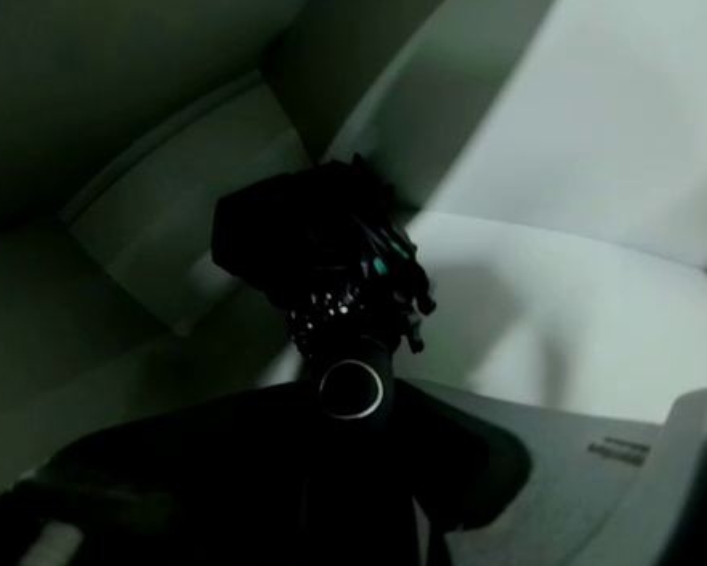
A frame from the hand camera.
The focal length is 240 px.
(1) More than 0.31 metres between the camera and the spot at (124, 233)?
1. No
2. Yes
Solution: 1.
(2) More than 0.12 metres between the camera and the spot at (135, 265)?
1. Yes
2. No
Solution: 1.
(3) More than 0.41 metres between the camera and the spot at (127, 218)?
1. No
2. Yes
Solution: 1.
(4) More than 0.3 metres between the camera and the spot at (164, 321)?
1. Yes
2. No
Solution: 2.
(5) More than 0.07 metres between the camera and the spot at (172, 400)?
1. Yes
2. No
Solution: 1.
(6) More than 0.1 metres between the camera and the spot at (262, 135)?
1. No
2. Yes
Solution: 2.
